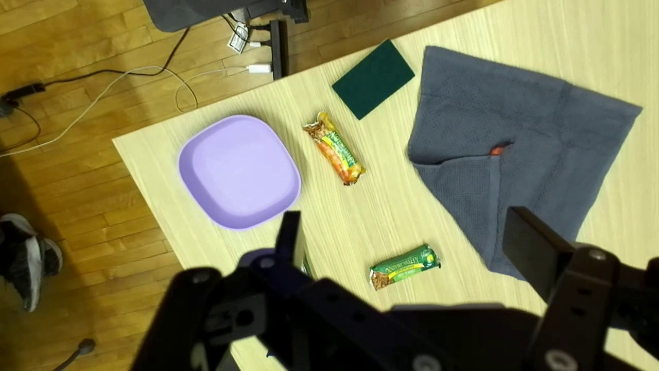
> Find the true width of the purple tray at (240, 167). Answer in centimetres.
I'd estimate 17.8 cm.
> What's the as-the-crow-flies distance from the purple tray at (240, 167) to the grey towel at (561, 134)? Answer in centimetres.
It comes to 52.9 cm.
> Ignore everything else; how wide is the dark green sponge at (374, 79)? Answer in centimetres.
It's about 6.9 cm across.
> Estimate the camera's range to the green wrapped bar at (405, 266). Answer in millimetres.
The green wrapped bar at (405, 266) sits about 677 mm away.
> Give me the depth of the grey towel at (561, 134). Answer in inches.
The camera is 23.8 in from the grey towel at (561, 134).
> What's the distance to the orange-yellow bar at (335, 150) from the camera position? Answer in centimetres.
About 60.0 cm.
